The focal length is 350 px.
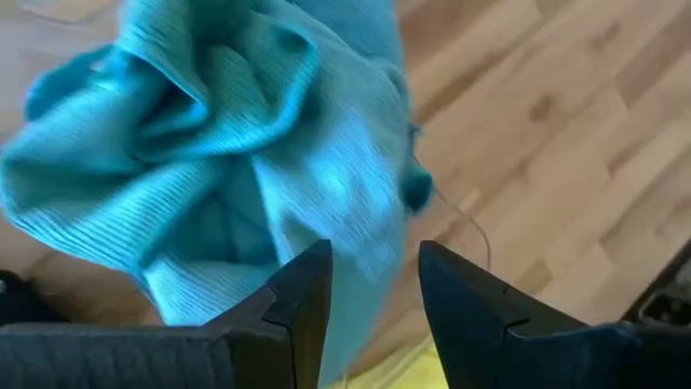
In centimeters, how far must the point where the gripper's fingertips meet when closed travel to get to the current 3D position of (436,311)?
2.6

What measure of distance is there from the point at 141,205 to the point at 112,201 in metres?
0.01

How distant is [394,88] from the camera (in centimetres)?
16.2

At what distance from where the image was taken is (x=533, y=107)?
351 millimetres

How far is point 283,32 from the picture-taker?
15.8 centimetres

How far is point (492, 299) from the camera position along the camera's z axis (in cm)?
6.7

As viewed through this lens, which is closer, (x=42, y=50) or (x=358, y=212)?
(x=358, y=212)

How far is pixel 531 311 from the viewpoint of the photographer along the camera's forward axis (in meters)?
0.06

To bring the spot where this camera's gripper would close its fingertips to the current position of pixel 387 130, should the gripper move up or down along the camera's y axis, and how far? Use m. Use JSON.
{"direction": "up", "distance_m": 0.048}

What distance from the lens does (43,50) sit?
0.23 m

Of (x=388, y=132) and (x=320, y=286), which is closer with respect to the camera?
(x=320, y=286)

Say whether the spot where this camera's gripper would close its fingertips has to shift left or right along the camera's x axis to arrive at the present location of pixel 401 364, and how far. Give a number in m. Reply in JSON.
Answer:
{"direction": "right", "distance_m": 0.036}

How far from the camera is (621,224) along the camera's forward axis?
39.1cm

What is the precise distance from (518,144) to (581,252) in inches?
5.62

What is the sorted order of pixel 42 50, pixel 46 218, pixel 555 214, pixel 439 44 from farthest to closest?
1. pixel 555 214
2. pixel 439 44
3. pixel 42 50
4. pixel 46 218

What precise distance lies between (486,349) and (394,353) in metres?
0.27

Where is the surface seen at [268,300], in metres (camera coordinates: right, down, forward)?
(-0.015, 0.020, 0.067)

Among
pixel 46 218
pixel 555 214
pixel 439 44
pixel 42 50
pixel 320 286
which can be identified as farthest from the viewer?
pixel 555 214

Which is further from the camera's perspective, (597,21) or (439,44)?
(597,21)

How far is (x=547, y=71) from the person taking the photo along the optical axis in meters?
0.35

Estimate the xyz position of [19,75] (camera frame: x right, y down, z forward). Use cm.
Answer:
(-21.9, -8.2, 23.1)

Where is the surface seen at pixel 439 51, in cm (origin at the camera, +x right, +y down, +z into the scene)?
(8.4, -13.4, 31.8)

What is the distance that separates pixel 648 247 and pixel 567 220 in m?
0.13

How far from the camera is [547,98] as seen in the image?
13.98 inches

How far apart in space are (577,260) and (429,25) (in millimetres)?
291

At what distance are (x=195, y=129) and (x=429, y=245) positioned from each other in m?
0.11

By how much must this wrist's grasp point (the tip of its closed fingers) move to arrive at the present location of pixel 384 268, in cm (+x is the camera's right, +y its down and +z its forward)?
(0.6, 1.2, 4.4)
